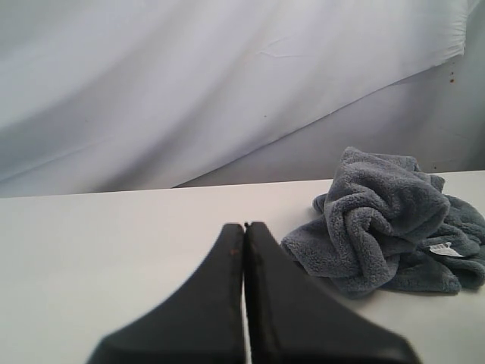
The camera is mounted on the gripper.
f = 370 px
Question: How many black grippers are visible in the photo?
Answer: One

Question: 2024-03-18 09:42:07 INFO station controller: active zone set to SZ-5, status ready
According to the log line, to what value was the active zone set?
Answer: SZ-5

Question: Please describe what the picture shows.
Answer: A crumpled grey fabric item lies at the right of a pale, otherwise empty surface, with a white backdrop behind it and a black gripper in the foreground.

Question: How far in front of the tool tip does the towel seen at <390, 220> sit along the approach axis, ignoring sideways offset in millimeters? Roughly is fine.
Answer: Roughly 179 millimeters.

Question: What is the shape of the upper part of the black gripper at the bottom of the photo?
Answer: Narrow and tapering upwards

